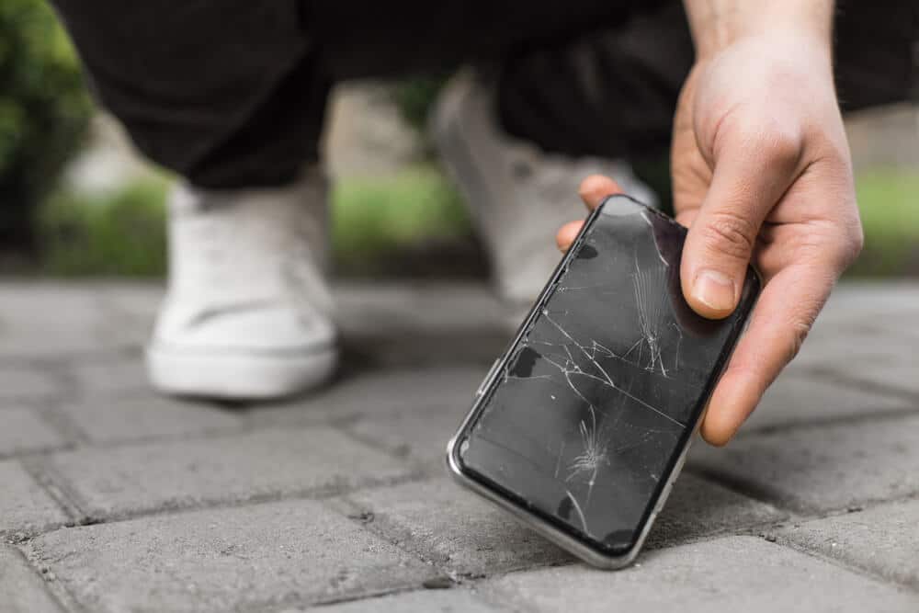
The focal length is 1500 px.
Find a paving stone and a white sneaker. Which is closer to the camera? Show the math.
Paving stone: pixel (219, 471), depth ≈ 68.2 cm
White sneaker: pixel (514, 186), depth ≈ 102.3 cm
Compare the depths: 68.2 < 102.3
Closer to the camera: paving stone
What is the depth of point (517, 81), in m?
1.001
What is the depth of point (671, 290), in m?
0.606
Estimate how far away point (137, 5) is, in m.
0.750
